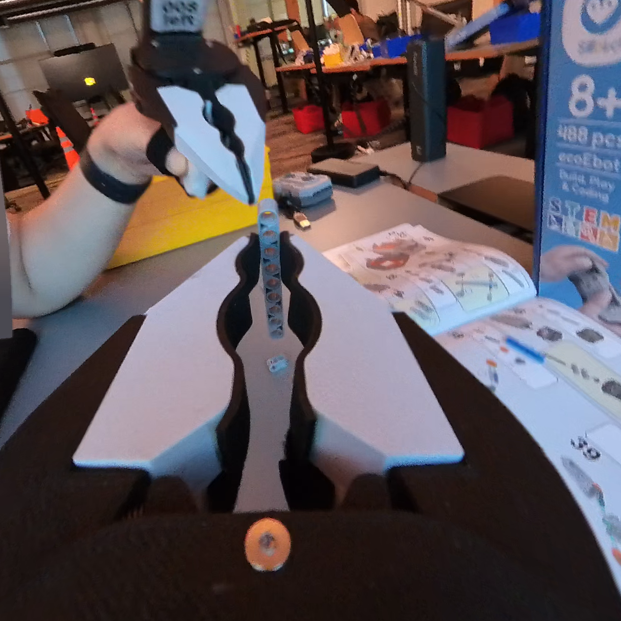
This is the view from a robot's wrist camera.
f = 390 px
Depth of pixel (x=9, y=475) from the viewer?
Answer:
Approximately 6.1 cm.
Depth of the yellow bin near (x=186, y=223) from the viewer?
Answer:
Approximately 52.5 cm.
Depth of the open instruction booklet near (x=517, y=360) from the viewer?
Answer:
Approximately 27.4 cm.
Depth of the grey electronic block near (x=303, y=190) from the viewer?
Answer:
Approximately 55.7 cm.
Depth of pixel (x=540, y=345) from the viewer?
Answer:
Approximately 28.0 cm.
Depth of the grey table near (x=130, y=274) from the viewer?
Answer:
Approximately 51.2 cm.
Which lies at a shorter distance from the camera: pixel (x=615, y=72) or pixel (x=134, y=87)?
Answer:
Pixel (x=615, y=72).
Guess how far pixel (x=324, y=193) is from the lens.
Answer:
Approximately 57.5 cm.
